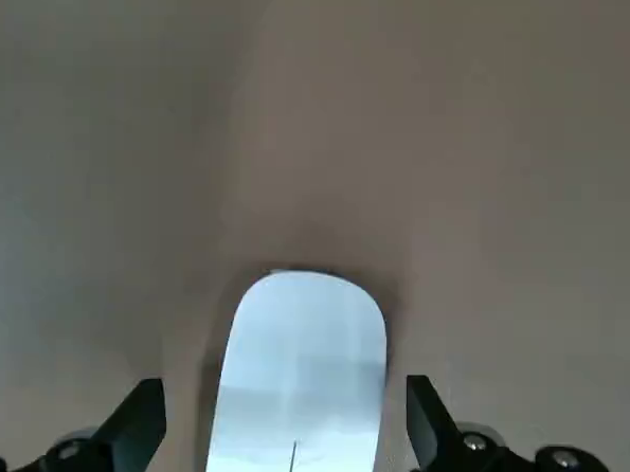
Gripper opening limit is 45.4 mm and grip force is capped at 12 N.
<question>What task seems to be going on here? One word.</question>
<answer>Grasping</answer>
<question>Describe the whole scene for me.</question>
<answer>A plain, dim brownish-grey surface fills most of the view. A glossy white object with a rounded top and a short dark line on it comes up from the bottom edge, with a black gripper finger on either side.</answer>
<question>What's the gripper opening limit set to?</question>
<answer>The gripper opening limit is 45.4 mm.</answer>
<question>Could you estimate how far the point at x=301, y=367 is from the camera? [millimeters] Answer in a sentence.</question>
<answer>From where the picture was taken, the point at x=301, y=367 is about 142 millimeters away.</answer>
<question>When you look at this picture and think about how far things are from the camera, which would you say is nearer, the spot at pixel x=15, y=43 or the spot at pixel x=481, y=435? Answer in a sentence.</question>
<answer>Of the spot at pixel x=481, y=435 and the spot at pixel x=15, y=43, the one nearer the lens is the spot at pixel x=481, y=435.</answer>
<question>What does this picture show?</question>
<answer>A smooth white object with a rounded end sits between two black gripper fingers against a plain brownish-grey surface.</answer>
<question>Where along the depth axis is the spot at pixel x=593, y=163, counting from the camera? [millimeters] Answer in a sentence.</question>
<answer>The estimated depth of the spot at pixel x=593, y=163 from the camera is 166 millimeters.</answer>
